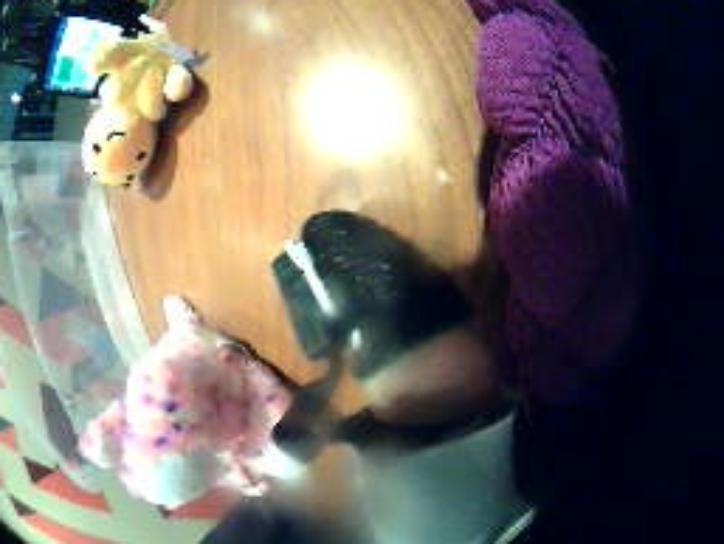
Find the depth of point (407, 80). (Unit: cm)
7.1 cm.

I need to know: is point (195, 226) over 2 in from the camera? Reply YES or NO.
YES.

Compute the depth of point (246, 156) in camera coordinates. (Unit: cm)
9.2 cm.

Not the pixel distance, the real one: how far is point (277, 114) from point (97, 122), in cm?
12.1 cm.

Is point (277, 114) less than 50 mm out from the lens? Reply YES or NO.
NO.

